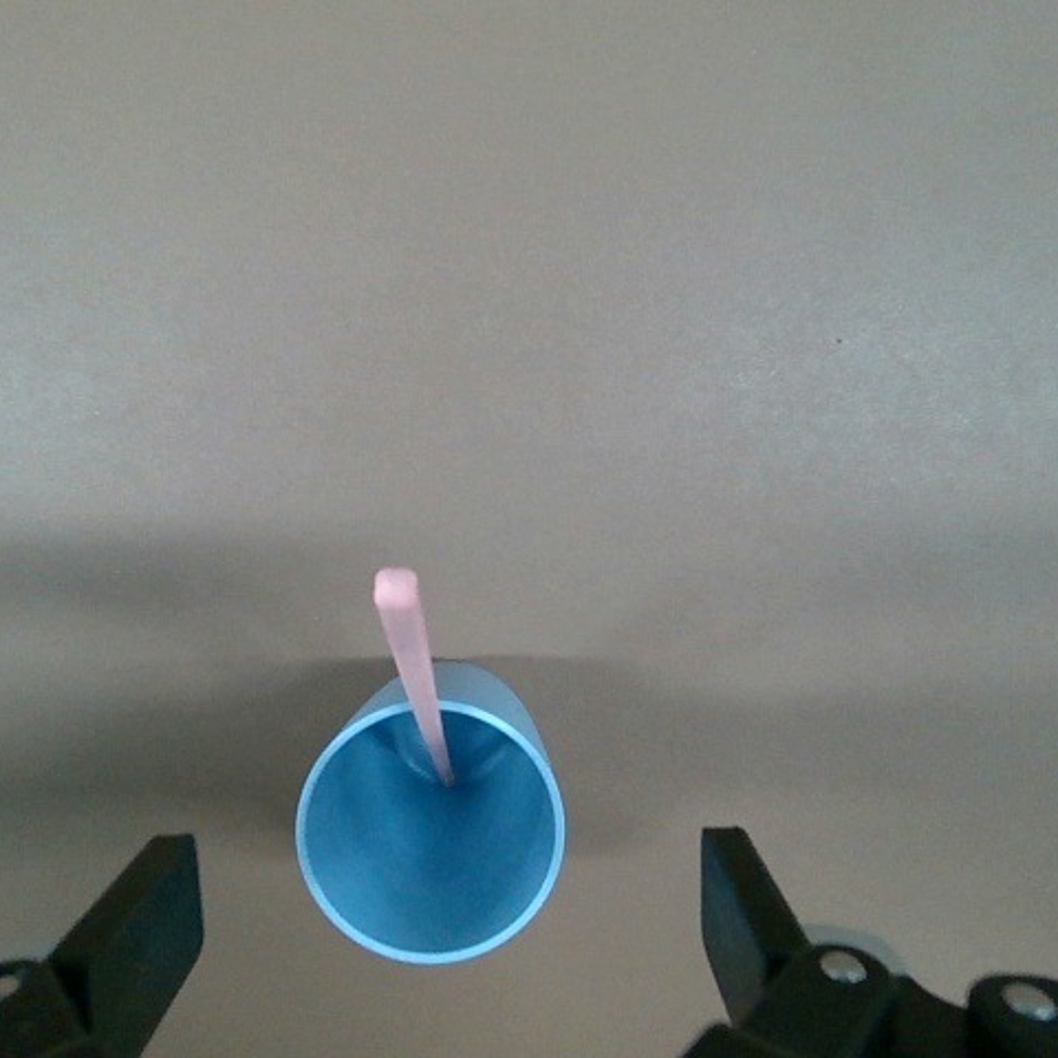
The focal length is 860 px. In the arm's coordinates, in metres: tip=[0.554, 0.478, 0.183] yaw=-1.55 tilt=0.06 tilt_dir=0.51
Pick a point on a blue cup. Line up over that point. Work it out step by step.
Blue cup: at (430, 871)
Spot straight below the gripper: (482, 707)
Offset right in the picture ≈ -0.020 m
Offset up in the picture ≈ -0.067 m
Picture right, in the arm's axes = (cos(yaw), sin(yaw)) = (cos(-1.55), sin(-1.55)) = (0.021, -1.000)
Picture up, in the arm's axes = (-sin(yaw), cos(yaw)) = (1.000, 0.021)
Move = offset right × picture right + offset up × picture up = -0.020 × (0.021, -1.000) + (-0.067) × (1.000, 0.021) = (-0.067, 0.019) m
Goal = tip + move = (0.554, 0.478) + (-0.067, 0.019) = (0.487, 0.497) m
Distance to move = √((-0.067)² + 0.019²) = 0.070 m
Lined up before moving (within 0.02 m)? 0.070 ≥ 0.02, so no
